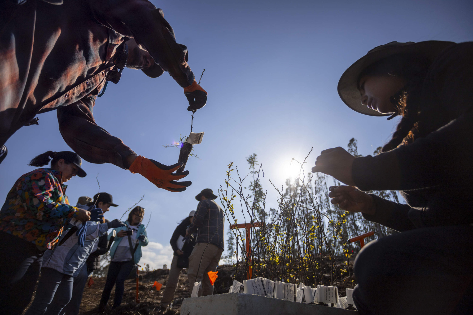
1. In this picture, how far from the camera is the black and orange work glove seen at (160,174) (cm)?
85.2
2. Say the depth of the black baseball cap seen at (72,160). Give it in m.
1.496
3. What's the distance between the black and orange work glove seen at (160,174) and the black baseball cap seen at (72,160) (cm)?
93.2
